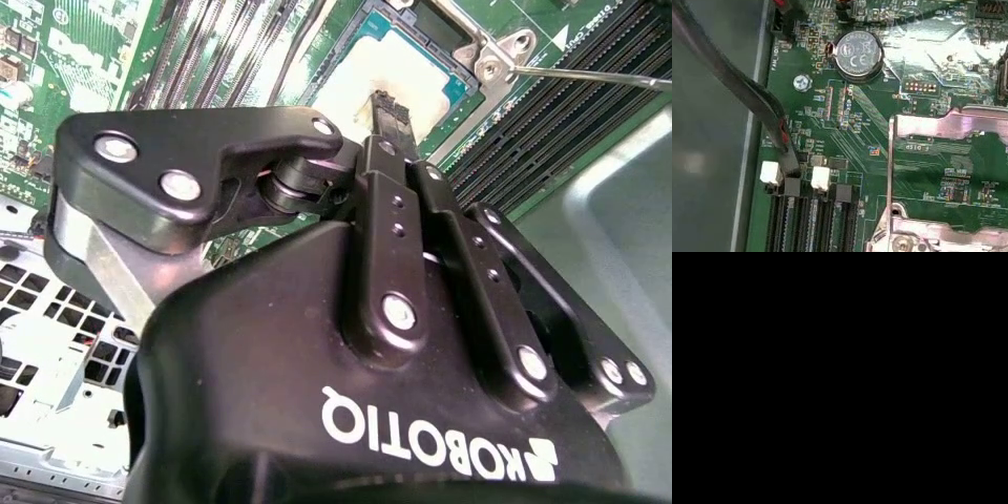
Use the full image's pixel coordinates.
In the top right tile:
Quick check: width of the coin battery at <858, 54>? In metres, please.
0.021 m.
